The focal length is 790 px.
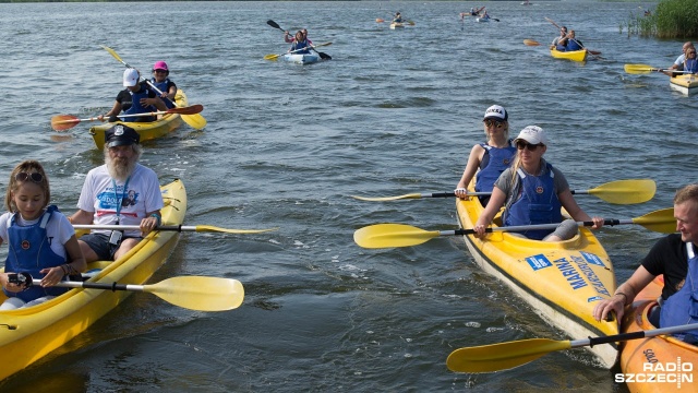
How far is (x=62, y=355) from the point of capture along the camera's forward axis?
16.6 ft

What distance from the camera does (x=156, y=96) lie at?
1125 cm

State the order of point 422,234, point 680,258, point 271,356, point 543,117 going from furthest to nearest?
point 543,117
point 422,234
point 271,356
point 680,258

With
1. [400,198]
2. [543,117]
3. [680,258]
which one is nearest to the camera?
[680,258]

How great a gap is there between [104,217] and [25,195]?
131cm

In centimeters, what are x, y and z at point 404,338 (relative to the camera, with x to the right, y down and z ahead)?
(38, 98, 544)

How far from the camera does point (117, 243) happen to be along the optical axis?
19.5 ft

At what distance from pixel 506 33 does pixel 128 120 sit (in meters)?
24.0

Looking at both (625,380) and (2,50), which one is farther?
(2,50)

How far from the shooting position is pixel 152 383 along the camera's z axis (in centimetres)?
482

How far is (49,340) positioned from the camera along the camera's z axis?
191 inches

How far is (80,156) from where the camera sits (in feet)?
36.0

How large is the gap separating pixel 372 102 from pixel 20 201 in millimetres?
10954

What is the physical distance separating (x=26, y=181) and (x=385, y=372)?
2.46 meters

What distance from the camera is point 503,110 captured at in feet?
22.6

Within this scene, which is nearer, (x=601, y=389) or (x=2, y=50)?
(x=601, y=389)

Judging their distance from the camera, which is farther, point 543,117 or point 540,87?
point 540,87

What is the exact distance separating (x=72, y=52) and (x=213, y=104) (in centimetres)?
1153

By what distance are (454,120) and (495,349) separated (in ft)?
31.0

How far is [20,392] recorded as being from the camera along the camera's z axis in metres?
4.63

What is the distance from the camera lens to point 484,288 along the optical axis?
620cm

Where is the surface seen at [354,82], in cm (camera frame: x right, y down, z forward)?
(14, -259, 1791)

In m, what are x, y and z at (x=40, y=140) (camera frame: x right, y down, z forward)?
(-4.72, -0.86, 12.07)
